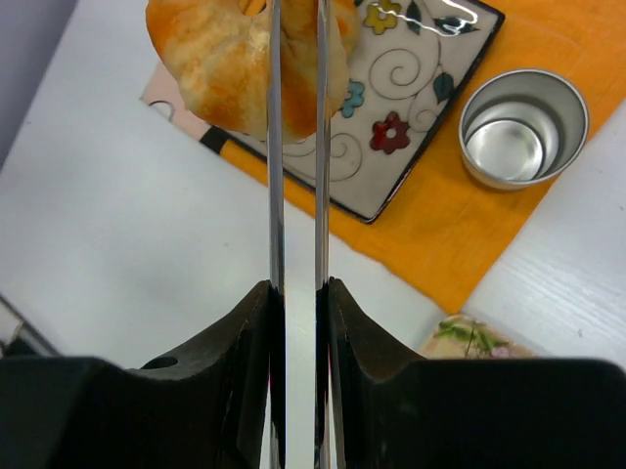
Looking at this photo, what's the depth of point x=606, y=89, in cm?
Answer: 30.4
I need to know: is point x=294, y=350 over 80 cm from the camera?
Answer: No.
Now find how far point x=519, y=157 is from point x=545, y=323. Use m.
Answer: 0.140
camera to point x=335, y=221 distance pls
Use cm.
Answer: 36.0
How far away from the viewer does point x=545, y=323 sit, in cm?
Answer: 31.5
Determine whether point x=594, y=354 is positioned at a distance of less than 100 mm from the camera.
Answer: No.
